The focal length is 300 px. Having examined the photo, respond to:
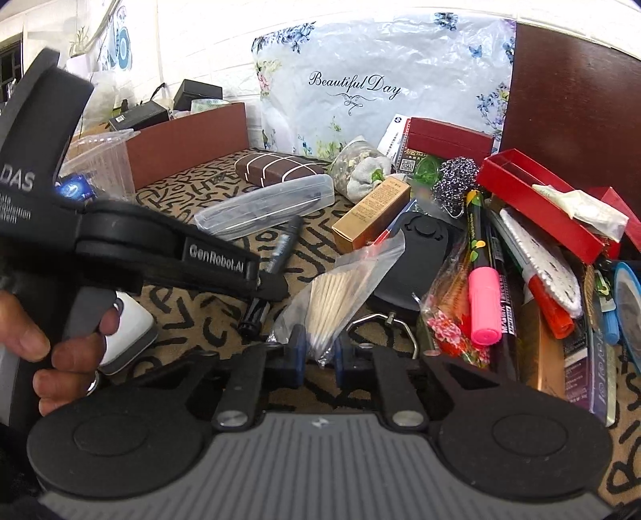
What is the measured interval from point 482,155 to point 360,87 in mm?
254

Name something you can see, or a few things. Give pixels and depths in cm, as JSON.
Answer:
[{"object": "pink highlighter", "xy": [484, 303], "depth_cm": 12.9}, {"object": "black marker pen", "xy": [280, 253], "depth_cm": 24.4}]

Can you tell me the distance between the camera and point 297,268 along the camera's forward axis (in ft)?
0.789

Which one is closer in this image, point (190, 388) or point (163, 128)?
point (190, 388)

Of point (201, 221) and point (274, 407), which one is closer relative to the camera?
point (274, 407)

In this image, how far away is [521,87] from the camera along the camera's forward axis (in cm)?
24.7

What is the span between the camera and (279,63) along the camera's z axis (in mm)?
456

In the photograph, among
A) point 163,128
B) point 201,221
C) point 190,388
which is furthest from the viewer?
point 163,128

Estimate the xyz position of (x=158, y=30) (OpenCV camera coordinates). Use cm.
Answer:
(-54.0, -76.5, 64.8)

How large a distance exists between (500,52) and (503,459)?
39.1 centimetres

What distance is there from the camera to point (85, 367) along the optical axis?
8.7 cm

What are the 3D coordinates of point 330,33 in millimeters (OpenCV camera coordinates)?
(13, -356, 366)

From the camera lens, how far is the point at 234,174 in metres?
0.446

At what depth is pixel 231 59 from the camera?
54.3 centimetres

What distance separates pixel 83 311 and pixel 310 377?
0.120 m

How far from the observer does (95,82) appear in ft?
2.551

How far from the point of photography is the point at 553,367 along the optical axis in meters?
0.111

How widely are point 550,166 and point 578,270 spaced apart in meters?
0.201
